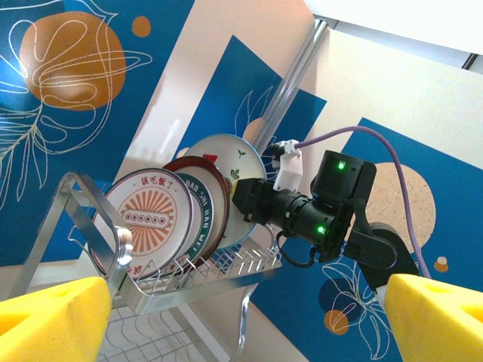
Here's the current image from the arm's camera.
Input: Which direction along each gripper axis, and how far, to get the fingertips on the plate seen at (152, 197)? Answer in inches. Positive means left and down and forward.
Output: (5.8, 6.2, 13.6)
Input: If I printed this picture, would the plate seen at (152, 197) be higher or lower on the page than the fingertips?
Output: higher
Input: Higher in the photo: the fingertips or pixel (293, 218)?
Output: pixel (293, 218)
